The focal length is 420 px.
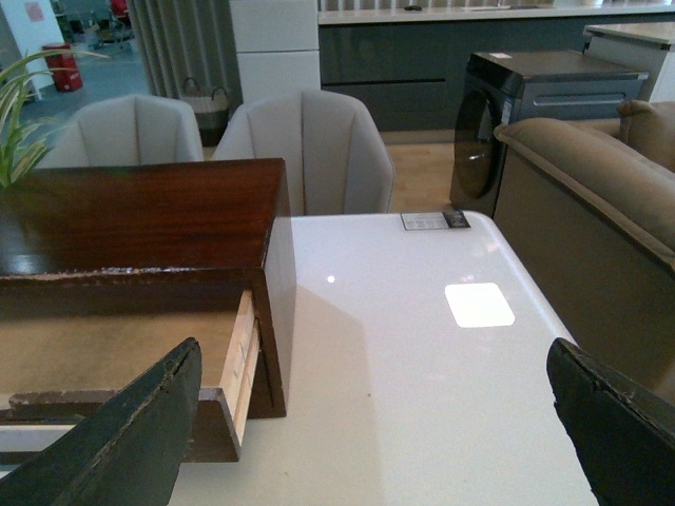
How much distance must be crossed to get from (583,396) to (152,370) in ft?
0.290

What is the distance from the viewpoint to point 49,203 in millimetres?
469

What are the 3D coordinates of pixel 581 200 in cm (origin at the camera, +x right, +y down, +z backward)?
(73.3, -17.2, -125.4)

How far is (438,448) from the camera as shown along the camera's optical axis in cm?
45.4

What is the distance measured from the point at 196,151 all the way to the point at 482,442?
96.4 centimetres

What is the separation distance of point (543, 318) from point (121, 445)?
668 millimetres

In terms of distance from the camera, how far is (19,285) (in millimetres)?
351

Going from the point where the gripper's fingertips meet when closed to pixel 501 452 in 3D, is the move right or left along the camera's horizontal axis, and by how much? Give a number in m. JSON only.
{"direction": "right", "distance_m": 0.168}

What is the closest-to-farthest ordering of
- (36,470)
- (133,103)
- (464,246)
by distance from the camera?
(36,470) → (464,246) → (133,103)

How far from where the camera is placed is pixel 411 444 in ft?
1.503

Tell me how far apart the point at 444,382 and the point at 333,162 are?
0.733 metres

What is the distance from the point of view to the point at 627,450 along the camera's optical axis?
0.076 metres

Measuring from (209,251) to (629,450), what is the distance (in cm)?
34.7

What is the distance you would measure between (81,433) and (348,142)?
42.69 inches

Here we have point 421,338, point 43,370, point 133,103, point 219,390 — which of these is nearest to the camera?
point 219,390

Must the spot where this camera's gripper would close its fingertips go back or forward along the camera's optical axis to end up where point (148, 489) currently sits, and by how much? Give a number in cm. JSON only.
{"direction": "back", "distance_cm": 2.4}

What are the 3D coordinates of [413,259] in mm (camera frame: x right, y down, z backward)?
(139, 3, -771)

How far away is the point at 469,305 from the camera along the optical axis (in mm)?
664

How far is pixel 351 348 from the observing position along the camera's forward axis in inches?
22.88

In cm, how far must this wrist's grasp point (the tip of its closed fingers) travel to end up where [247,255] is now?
28.3

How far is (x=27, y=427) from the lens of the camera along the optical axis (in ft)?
0.918

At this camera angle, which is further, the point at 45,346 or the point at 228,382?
the point at 45,346

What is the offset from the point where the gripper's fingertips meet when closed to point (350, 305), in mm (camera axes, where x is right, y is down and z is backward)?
(12, 52, -563)

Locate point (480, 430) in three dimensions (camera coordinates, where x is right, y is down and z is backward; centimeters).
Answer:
(16.1, 19.5, -47.2)

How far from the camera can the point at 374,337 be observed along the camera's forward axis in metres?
0.600

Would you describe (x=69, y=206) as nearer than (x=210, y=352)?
No
